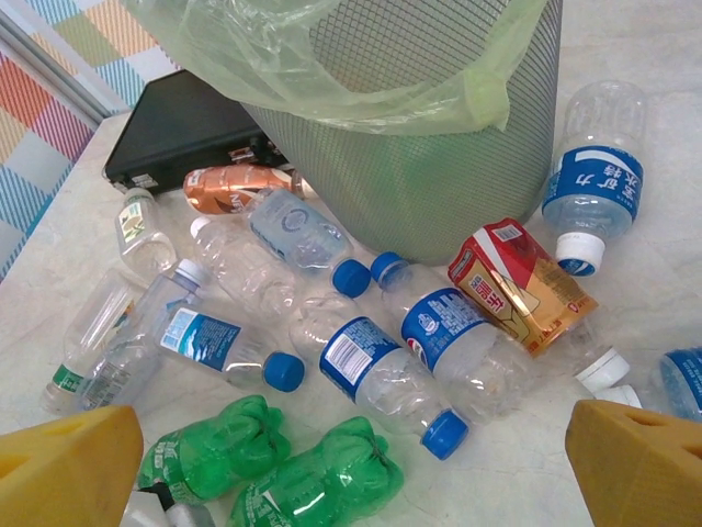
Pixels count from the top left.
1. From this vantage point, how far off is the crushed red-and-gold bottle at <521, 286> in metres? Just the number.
0.289
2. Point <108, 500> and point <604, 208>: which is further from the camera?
point <604, 208>
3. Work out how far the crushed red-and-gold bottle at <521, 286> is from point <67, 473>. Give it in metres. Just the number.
0.274
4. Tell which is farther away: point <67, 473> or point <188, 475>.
point <188, 475>
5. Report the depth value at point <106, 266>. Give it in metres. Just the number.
0.601
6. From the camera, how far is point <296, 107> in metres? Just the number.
0.201
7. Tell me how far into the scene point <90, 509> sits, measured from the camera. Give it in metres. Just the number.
0.076
